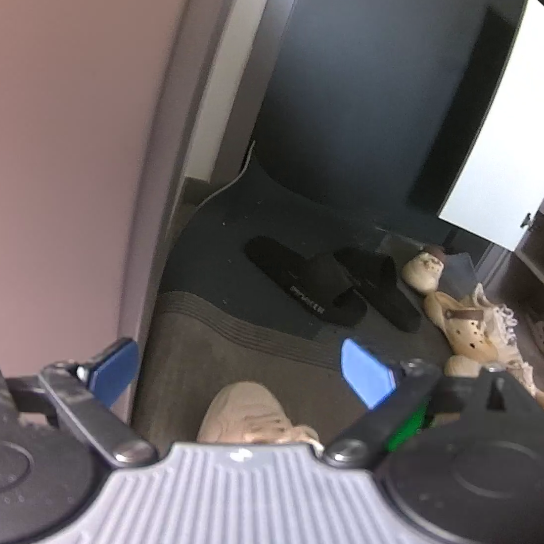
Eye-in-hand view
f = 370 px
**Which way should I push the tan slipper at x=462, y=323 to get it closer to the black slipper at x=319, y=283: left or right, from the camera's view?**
Left.

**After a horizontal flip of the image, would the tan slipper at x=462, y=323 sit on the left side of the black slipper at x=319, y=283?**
Yes.

